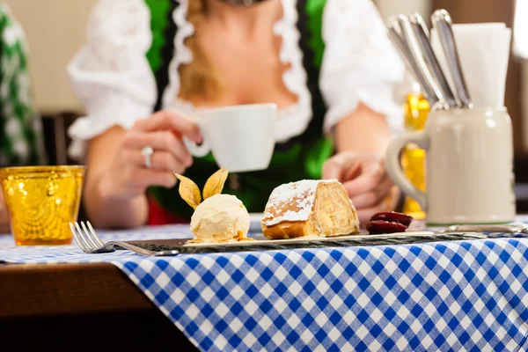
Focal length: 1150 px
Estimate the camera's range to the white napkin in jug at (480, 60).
1123 millimetres

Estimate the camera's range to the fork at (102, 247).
904 millimetres

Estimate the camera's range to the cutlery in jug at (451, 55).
1081 millimetres

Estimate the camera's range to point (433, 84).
1150 millimetres

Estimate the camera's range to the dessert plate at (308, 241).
877 millimetres

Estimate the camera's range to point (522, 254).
902 millimetres

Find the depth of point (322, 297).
843 millimetres

